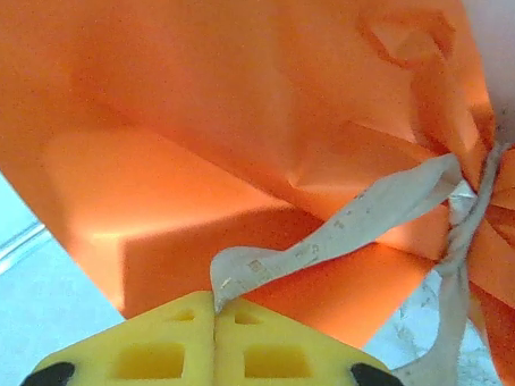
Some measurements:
The gripper backs away from the ribbon at 360,212 by moving to the left.
The ribbon at 360,212, when compared with the paper at 191,64 in the photo, sits on the right.
The way the paper at 191,64 must go, vertically in the frame, to land at the ribbon at 360,212 is down.
